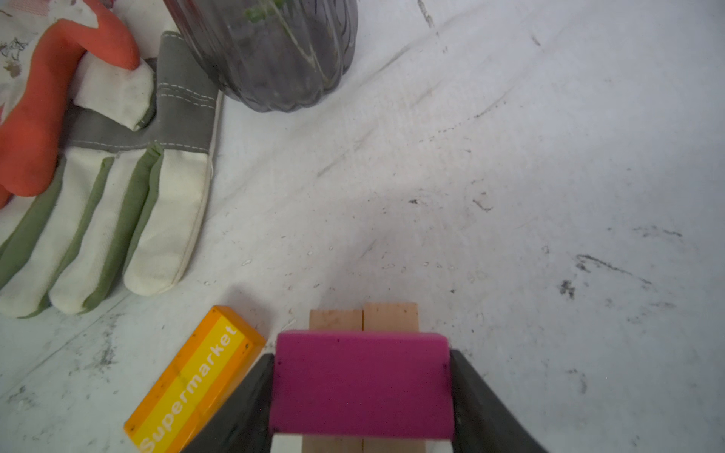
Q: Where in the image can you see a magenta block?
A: column 363, row 384
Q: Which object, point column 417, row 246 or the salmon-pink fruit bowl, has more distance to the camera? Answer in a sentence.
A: I can't spot any salmon-pink fruit bowl.
